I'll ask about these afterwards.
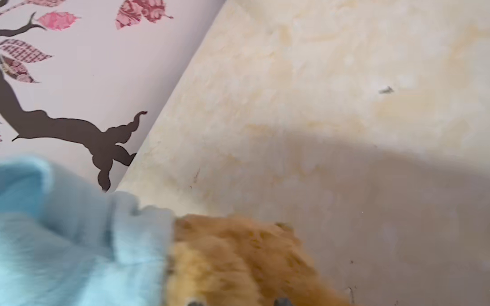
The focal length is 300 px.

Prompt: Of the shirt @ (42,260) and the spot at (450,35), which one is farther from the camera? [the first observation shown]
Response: The spot at (450,35).

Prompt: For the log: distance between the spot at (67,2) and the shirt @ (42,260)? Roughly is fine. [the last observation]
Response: Roughly 683 mm.

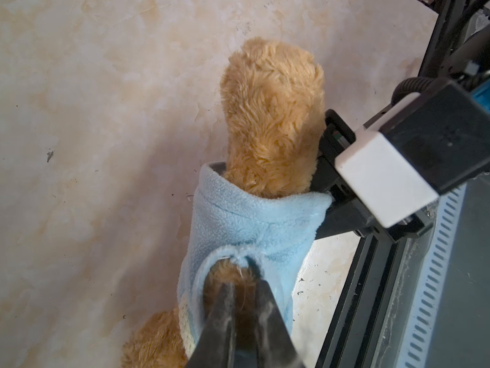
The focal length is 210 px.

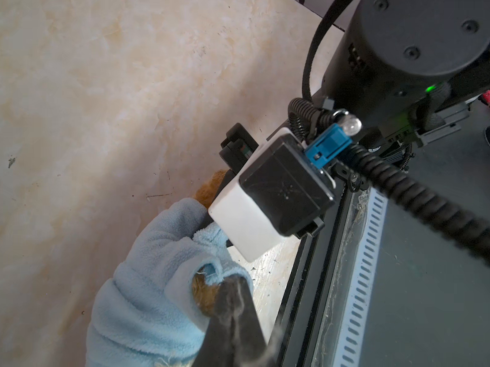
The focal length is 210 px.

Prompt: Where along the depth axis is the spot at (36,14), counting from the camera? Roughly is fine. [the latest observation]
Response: Roughly 300 mm.

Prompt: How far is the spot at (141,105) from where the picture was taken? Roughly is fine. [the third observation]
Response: Roughly 315 mm.

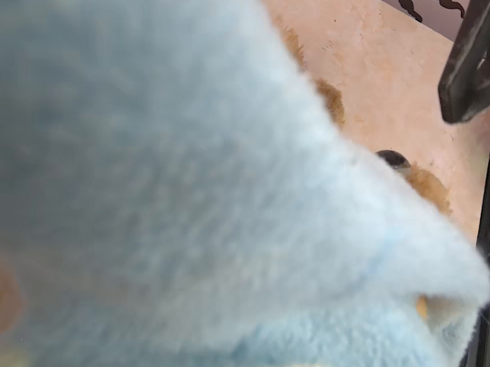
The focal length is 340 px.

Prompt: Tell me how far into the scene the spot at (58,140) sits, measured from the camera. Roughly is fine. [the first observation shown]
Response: Roughly 665 mm.

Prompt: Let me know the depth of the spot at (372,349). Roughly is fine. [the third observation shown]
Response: Roughly 324 mm.

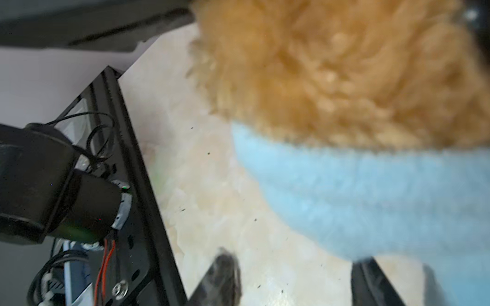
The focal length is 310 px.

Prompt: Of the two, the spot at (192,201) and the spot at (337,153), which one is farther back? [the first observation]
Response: The spot at (192,201).

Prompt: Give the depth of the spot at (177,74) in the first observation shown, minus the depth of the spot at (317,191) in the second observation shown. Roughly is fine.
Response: 638 mm.

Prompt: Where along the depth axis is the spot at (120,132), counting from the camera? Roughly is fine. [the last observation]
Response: Roughly 481 mm.

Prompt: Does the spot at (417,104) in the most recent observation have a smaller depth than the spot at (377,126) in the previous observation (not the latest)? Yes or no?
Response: Yes.

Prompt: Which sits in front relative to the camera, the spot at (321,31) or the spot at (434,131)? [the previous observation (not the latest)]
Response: The spot at (434,131).

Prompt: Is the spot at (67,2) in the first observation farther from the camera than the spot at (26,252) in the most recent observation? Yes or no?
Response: Yes.

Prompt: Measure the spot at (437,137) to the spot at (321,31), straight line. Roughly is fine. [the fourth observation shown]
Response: Roughly 238 mm.

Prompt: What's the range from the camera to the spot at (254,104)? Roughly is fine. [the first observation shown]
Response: Roughly 457 mm.

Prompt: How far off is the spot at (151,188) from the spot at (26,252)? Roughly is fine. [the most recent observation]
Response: Roughly 213 mm.

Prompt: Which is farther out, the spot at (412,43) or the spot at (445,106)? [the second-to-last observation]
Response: The spot at (412,43).

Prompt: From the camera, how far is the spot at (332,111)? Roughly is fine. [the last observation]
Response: Roughly 52 mm.

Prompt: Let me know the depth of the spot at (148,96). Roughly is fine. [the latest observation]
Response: Roughly 481 mm.

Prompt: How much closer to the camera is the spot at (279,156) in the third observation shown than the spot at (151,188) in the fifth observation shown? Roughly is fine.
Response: 303 mm.

